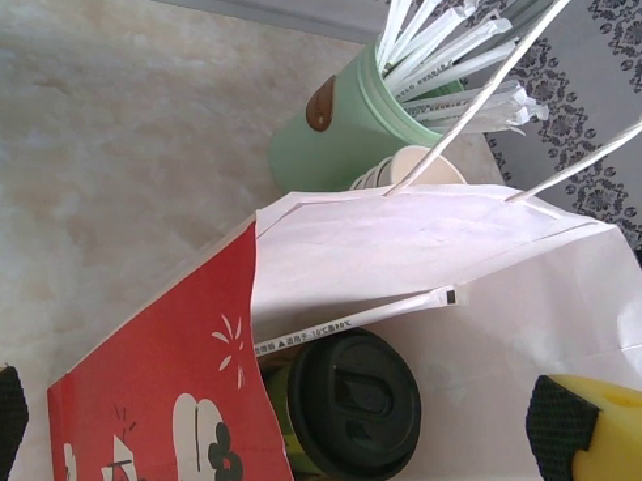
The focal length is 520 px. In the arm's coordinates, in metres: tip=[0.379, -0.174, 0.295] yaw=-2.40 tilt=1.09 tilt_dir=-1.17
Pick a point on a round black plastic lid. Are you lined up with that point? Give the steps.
Round black plastic lid: at (358, 403)
Spot straight below the gripper: (13, 473)
Gap right in the image: about 0.151 m
Gap up in the image: about 0.034 m
Image right, in the arm's axes = (cos(yaw), sin(yaw)) = (cos(-2.40), sin(-2.40)) = (-0.737, -0.675)
Image up, in the arm's axes = (-sin(yaw), cos(yaw)) = (0.675, -0.737)
Move = gap right * image right + gap up * image up = 0.151 * (-0.737, -0.675) + 0.034 * (0.675, -0.737) = (-0.088, -0.127) m
Goal = tip + move = (0.379, -0.174) + (-0.088, -0.127) = (0.291, -0.301) m
Length of the move = sqrt((-0.088)^2 + (-0.127)^2) = 0.155 m
Lined up (within 0.02 m)? 0.155 >= 0.02, so no
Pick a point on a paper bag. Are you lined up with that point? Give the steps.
Paper bag: at (438, 271)
Spot straight below the gripper: (13, 473)
Gap right in the image: about 0.166 m
Gap up in the image: about 0.098 m
Image right, in the arm's axes = (cos(yaw), sin(yaw)) = (cos(-2.40), sin(-2.40)) = (-0.737, -0.675)
Image up, in the arm's axes = (-sin(yaw), cos(yaw)) = (0.675, -0.737)
Move = gap right * image right + gap up * image up = 0.166 * (-0.737, -0.675) + 0.098 * (0.675, -0.737) = (-0.056, -0.184) m
Goal = tip + move = (0.379, -0.174) + (-0.056, -0.184) = (0.323, -0.358) m
Length of the move = sqrt((-0.056)^2 + (-0.184)^2) = 0.192 m
Lined up (within 0.02 m)? 0.192 >= 0.02, so no
